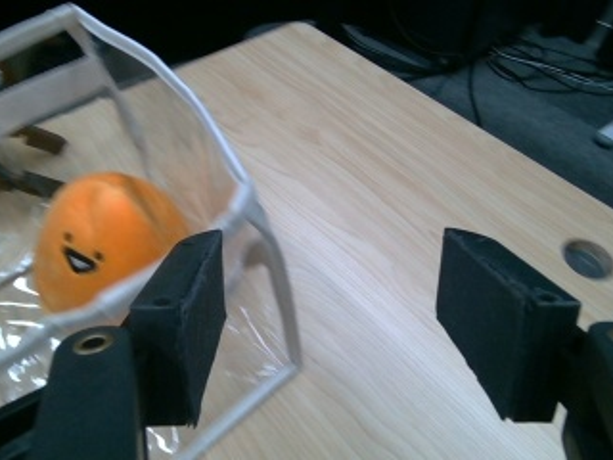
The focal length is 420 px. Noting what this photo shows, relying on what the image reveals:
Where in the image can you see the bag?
(207, 173)

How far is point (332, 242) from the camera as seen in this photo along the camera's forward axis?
0.425 meters

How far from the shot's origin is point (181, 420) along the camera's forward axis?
0.071 meters

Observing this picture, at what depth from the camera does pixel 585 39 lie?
189.5cm

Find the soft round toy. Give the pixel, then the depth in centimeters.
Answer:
(96, 234), 26.5 centimeters

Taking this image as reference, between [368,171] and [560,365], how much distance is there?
1.397 ft

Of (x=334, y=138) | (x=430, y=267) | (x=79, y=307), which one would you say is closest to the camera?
(x=79, y=307)

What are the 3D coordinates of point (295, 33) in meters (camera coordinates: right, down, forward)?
(-0.017, -0.317, 0.669)

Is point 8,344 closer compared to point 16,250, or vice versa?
point 8,344

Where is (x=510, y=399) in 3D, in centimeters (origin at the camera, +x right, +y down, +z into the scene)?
(3.6, 3.0, 7.4)

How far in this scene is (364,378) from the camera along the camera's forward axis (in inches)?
13.50

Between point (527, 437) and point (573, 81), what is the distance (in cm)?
187.3

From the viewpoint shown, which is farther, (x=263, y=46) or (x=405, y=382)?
(x=263, y=46)

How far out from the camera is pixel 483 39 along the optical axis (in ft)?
5.464

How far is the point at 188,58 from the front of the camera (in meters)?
1.548

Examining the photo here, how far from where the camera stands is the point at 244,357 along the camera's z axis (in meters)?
0.350

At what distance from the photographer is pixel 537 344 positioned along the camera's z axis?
0.070 metres

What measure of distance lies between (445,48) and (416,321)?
1554 millimetres

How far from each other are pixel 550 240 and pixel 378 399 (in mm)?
253
